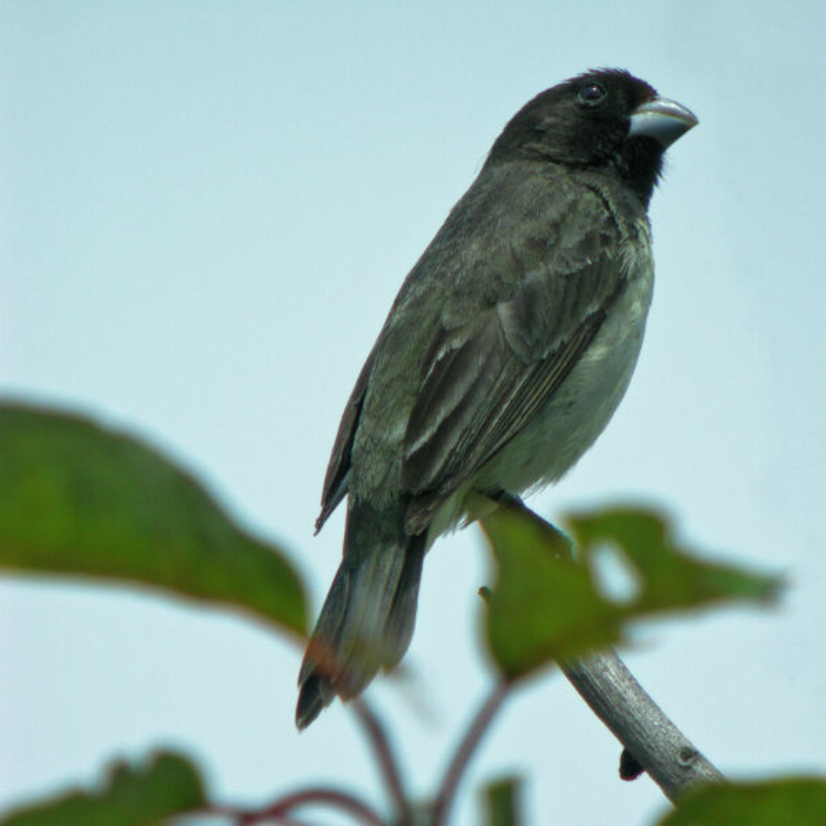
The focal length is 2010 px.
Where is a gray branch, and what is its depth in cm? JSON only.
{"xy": [625, 700], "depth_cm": 28.8}
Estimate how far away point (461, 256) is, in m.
0.429
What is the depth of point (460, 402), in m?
0.397
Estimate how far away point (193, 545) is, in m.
0.182
